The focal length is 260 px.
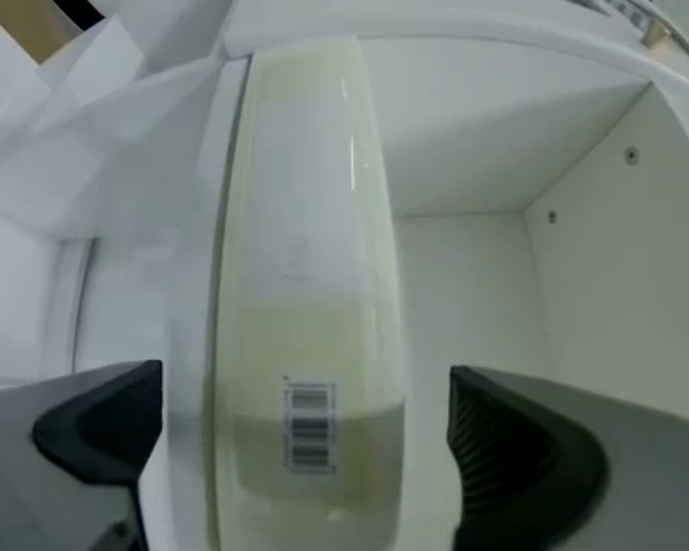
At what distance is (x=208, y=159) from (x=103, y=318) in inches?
16.35

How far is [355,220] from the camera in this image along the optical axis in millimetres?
76

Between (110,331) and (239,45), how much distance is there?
43.2 cm

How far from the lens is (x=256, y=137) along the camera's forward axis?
0.086m

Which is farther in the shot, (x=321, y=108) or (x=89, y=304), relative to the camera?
(x=89, y=304)

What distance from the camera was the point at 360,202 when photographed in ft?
0.256

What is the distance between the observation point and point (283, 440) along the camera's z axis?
2.50 inches

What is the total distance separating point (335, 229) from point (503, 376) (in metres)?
0.082

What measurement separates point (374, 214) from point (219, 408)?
0.244 feet

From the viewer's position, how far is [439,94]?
0.143 metres

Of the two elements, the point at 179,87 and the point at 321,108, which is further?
the point at 179,87

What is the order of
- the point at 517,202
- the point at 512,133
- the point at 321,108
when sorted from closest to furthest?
the point at 321,108
the point at 512,133
the point at 517,202

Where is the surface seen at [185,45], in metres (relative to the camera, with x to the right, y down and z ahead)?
(-0.232, -0.353, 0.252)

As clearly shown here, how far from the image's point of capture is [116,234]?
1.023ft

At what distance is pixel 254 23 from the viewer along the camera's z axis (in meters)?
0.092

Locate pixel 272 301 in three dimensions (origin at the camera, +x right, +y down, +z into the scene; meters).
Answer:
(-0.021, 0.008, 0.072)

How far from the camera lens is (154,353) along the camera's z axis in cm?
29.2

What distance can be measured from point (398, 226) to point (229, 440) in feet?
0.944

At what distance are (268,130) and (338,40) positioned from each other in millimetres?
69

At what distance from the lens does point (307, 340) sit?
0.227 ft

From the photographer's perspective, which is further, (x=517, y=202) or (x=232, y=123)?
(x=517, y=202)

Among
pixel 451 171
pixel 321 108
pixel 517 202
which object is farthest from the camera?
pixel 517 202

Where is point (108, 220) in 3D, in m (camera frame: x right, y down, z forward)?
(-0.334, -0.071, 0.267)
